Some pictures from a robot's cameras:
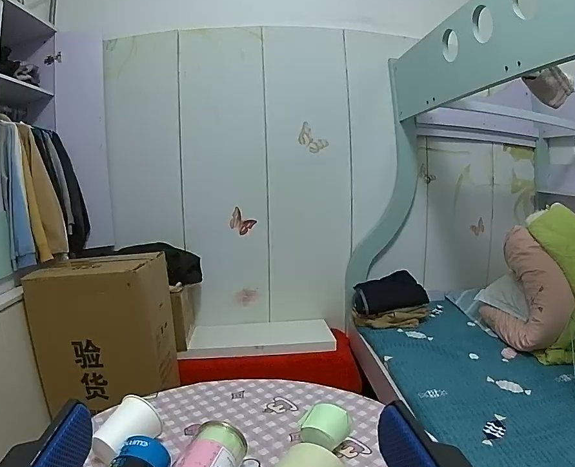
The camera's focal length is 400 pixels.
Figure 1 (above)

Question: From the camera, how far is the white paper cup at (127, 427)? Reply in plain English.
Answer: Roughly 17.0 in.

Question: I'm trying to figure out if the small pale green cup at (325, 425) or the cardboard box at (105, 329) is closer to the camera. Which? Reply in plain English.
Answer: The small pale green cup is nearer.

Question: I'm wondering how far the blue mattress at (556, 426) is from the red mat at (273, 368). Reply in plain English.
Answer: Just about 41.9 in.

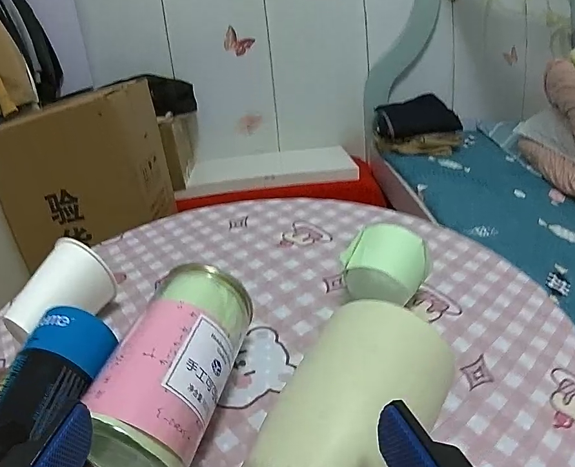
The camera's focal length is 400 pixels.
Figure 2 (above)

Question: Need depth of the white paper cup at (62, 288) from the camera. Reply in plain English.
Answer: Estimated at 10.7 in.

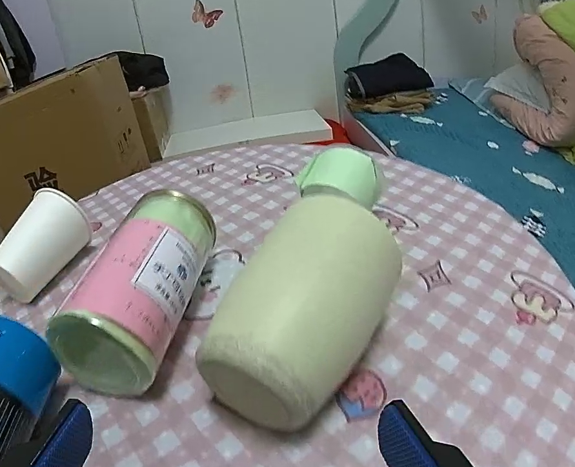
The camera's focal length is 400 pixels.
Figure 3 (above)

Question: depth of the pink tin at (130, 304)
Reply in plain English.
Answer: That's 7.4 in.

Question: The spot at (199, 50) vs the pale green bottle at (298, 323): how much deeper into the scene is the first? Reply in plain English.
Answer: Around 52.0 in, I think.

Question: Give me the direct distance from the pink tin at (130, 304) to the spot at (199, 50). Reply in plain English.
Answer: They're about 60.4 in apart.

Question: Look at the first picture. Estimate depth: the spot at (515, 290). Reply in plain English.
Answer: Around 57.7 in.

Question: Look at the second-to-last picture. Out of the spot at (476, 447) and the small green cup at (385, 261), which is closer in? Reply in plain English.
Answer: Pretty sure it's the spot at (476, 447).

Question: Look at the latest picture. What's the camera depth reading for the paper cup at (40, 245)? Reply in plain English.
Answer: Roughly 11.2 in from the viewpoint.

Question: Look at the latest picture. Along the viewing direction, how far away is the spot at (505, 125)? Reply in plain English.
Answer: Close to 52.1 in.

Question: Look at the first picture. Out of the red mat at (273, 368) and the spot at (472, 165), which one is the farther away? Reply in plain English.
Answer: The spot at (472, 165) is more distant.

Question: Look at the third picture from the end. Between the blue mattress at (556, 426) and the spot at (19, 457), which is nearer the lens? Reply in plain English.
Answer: The spot at (19, 457) sits closer.

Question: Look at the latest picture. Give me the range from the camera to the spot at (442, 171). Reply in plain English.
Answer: Roughly 40.0 in.

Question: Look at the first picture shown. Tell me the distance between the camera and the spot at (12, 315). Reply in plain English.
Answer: Somewhere near 40.4 in.

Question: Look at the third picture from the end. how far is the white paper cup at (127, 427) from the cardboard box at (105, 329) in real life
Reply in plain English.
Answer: Approximately 30.0 in.

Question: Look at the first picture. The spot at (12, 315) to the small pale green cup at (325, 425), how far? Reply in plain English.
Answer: Roughly 42.7 in.

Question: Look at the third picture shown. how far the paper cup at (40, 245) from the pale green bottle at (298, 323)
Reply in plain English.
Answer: The distance is about 9.7 in.

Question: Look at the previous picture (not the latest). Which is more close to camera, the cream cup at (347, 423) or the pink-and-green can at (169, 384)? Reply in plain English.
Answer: That would be the cream cup.

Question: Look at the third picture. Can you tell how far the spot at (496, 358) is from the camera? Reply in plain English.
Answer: Roughly 7.9 in from the viewpoint.

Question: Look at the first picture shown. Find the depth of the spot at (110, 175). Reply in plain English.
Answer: Somewhere near 68.4 in.

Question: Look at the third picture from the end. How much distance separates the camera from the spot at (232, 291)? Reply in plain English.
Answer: The camera is 73.1 in from the spot at (232, 291).

